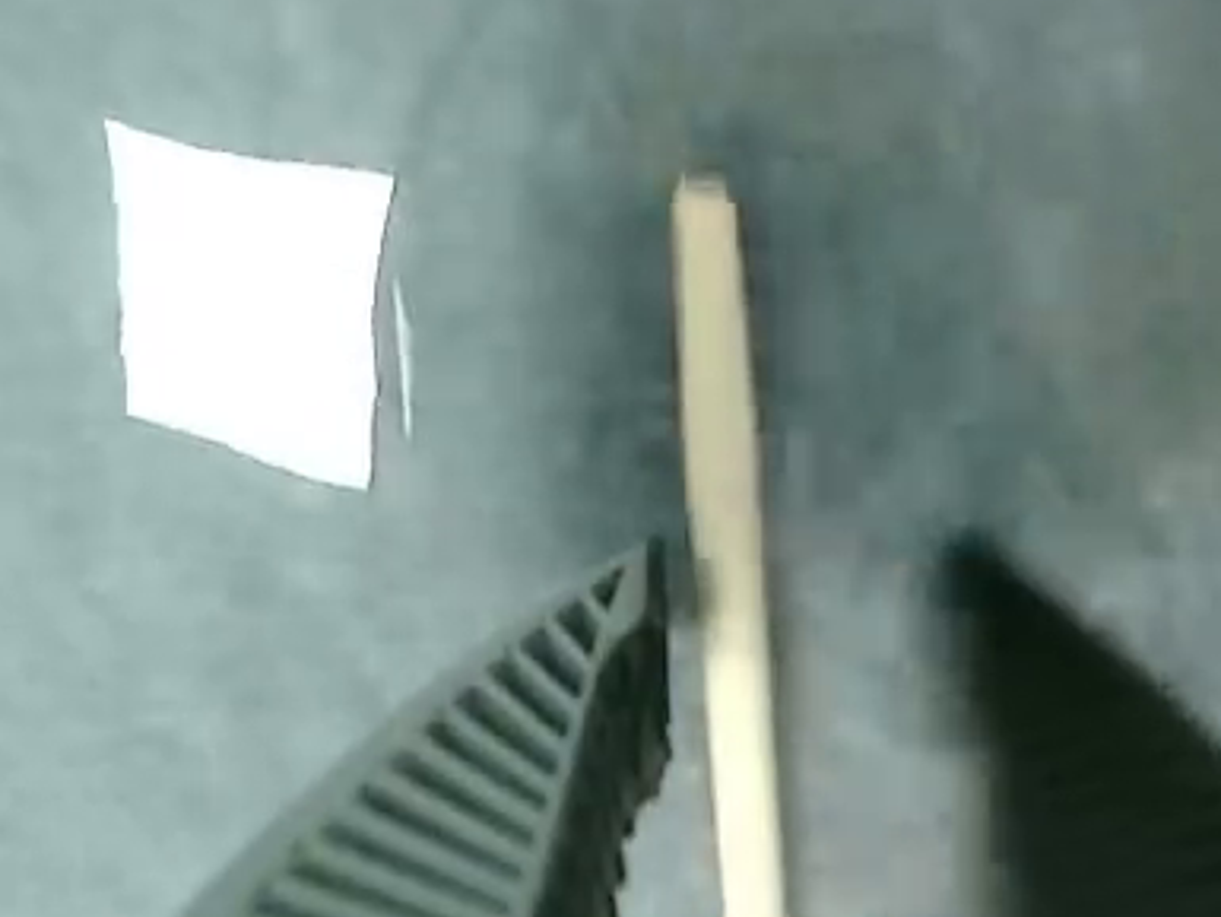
Can you tell whether the white paper scrap seen at (x=252, y=296) is broader than 0.95 cm?
[A] No [B] Yes
B
